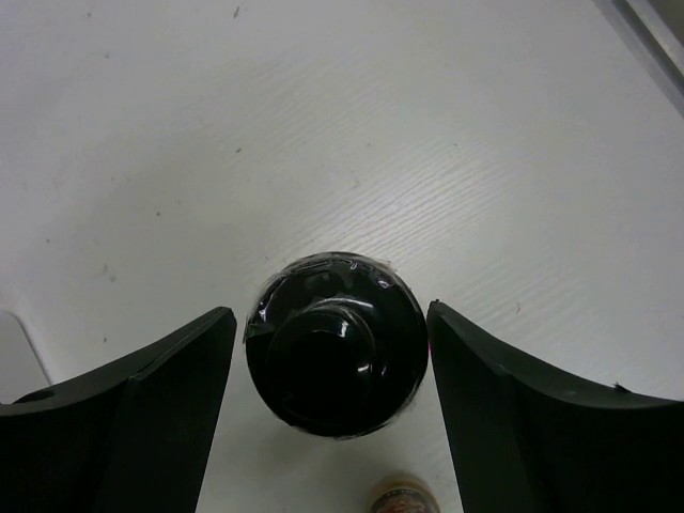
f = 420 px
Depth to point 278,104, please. approximately 25.5 centimeters
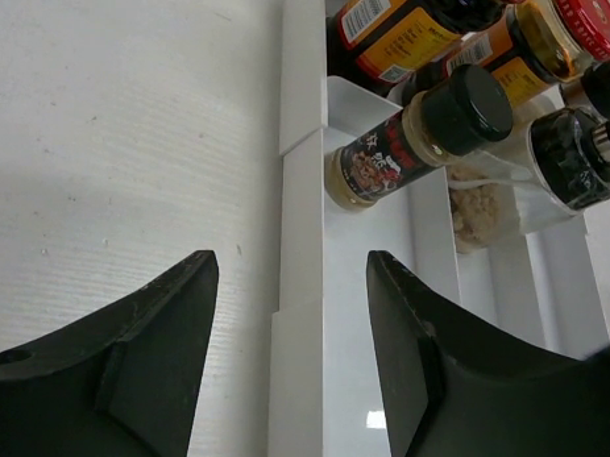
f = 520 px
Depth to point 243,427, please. approximately 23.4 centimeters
